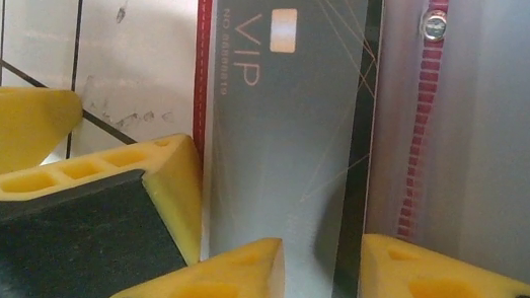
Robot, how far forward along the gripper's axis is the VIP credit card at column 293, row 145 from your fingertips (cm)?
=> roughly 2.1 cm
